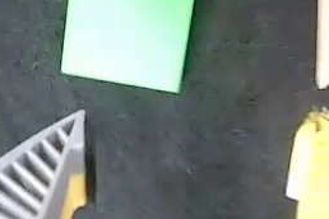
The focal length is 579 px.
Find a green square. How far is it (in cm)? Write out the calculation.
Position in the image: (129, 23)
Edge pixels: (66, 12), (190, 31)
Size in the image = sqrt((190 - 66)^2 + (31 - 12)^2) = 125 px
Actual size ≈ 3.6 cm
Distance from the camera = focal length * actual size / size in the image = 579 * 3.6 / 125 = 16.7 cm
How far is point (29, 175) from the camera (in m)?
0.105
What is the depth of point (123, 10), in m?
0.163
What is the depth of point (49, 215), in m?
0.098
